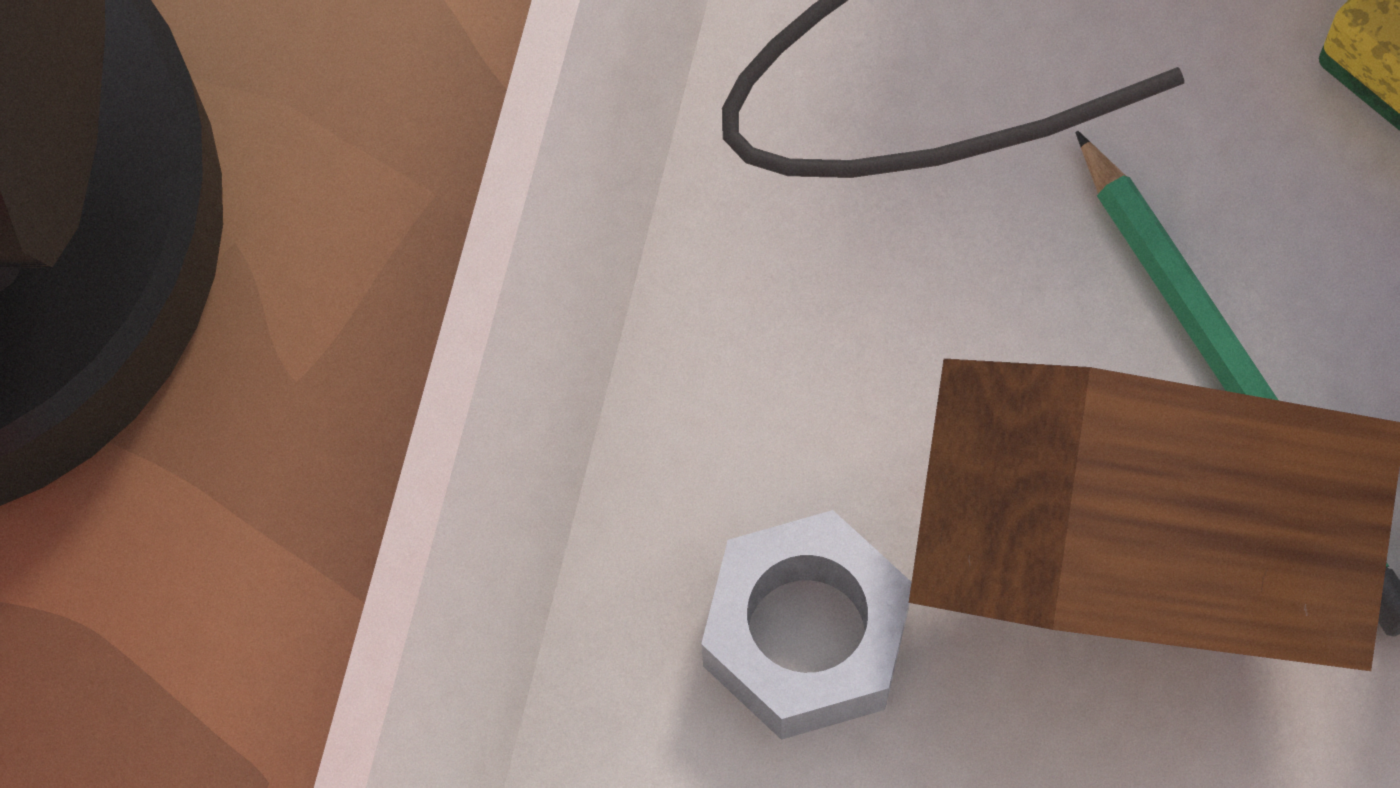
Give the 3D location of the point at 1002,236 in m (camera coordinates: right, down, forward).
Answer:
(0.065, -0.034, 0.698)

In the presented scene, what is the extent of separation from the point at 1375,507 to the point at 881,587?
3.91 inches

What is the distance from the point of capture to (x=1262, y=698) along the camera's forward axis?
66.6 centimetres

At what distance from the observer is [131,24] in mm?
682

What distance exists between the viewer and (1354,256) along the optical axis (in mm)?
695

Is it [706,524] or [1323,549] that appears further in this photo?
[706,524]

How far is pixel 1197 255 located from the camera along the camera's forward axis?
69.6 centimetres

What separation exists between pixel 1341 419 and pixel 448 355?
0.193 m

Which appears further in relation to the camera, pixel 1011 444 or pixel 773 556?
pixel 773 556

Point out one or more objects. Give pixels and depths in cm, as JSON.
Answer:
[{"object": "nut", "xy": [802, 560], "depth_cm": 66.0}]

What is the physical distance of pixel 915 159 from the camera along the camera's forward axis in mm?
593

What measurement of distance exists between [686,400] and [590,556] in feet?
0.130

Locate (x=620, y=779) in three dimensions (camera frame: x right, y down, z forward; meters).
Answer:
(-0.016, 0.079, 0.664)

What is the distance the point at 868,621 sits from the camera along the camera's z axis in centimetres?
65.2

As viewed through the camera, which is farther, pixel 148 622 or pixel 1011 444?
pixel 148 622

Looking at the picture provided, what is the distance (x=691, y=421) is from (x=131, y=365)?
11.7cm

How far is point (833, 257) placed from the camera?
697 millimetres

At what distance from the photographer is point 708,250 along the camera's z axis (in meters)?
0.698
